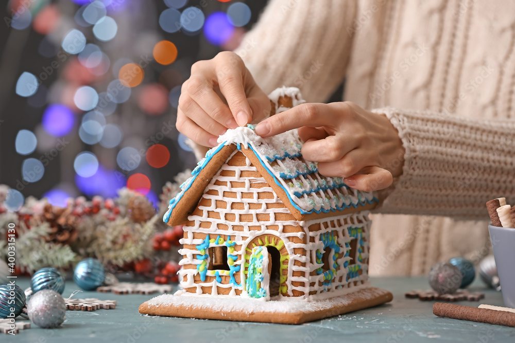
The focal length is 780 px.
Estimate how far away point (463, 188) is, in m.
1.039
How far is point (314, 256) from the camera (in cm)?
84.2
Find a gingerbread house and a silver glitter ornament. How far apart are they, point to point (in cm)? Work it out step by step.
Gingerbread house: pixel (271, 221), depth ≈ 83.8 cm
Silver glitter ornament: pixel (46, 309), depth ≈ 76.9 cm
Gap in the image plane ≈ 23.6 cm
Depth gap = 83.8 − 76.9 = 6.9 cm
Straight-line distance = √(gap in the image plane² + depth gap²) = √(23.6² + 6.9²) = 24.6 cm
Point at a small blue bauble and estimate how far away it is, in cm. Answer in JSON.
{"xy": [47, 280], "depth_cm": 89.3}
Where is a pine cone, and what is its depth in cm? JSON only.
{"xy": [60, 223], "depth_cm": 108.1}
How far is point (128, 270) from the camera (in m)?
1.098
